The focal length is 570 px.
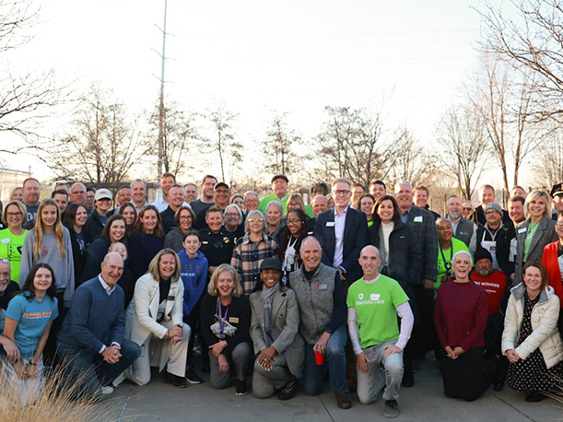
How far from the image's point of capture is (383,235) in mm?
6709

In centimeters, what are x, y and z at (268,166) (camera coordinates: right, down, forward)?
(-59, -201, 2568)

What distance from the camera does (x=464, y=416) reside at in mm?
5136

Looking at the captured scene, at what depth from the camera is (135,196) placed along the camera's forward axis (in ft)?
26.1

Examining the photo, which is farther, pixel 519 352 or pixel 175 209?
pixel 175 209

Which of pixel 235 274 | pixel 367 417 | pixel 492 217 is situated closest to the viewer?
pixel 367 417

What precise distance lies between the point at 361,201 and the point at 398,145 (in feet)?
56.4

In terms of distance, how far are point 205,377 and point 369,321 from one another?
77.0 inches

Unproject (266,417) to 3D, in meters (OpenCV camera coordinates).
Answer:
(-0.13, 1.81, 5.00)

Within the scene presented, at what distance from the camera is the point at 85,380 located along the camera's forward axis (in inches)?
211

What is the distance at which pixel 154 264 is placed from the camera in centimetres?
602

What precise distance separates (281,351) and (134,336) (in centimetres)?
164

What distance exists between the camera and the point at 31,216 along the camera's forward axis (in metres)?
7.03

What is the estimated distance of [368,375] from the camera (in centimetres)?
544

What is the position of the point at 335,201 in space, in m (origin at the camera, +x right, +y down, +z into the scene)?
(0.61, -0.11, 6.46)

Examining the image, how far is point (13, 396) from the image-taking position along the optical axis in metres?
3.77

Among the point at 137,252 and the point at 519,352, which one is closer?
the point at 519,352

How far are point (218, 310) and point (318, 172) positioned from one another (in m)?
19.1

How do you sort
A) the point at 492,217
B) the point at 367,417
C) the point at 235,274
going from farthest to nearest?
the point at 492,217 → the point at 235,274 → the point at 367,417

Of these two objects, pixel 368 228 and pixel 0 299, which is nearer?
pixel 0 299

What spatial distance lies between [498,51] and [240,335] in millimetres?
10036

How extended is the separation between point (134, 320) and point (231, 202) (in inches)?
167

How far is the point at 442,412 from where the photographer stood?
5.23m
